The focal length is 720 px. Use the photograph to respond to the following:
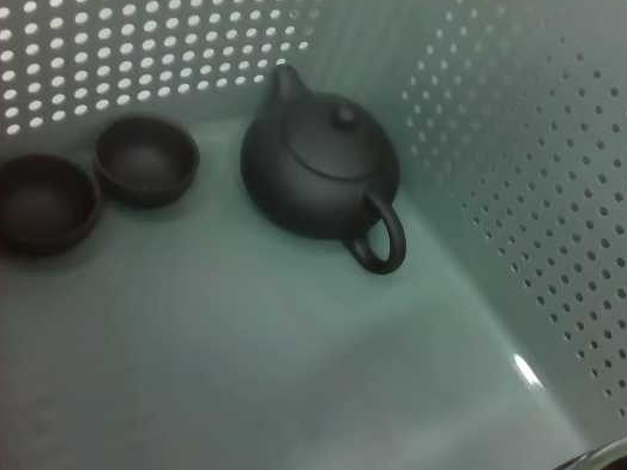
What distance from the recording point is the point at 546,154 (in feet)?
1.03

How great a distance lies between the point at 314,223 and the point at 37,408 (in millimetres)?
140

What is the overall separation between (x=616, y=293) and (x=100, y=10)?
244 mm

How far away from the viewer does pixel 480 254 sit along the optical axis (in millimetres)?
366

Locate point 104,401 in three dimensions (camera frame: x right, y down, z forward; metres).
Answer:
(-0.083, 0.066, 0.296)

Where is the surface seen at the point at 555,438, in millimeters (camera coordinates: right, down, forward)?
(115, 96, 344)

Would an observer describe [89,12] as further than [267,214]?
No

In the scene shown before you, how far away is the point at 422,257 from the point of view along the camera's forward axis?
0.38 m

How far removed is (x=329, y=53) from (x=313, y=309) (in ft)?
0.42

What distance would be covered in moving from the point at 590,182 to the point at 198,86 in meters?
0.19

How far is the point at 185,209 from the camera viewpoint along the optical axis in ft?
1.17

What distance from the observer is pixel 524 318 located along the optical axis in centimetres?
35.5

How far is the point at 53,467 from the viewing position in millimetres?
277

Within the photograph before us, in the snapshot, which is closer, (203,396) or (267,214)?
(203,396)

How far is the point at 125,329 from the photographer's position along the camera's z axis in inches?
12.39

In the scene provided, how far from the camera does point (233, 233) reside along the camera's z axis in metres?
0.36

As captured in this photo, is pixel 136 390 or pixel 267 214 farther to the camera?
pixel 267 214
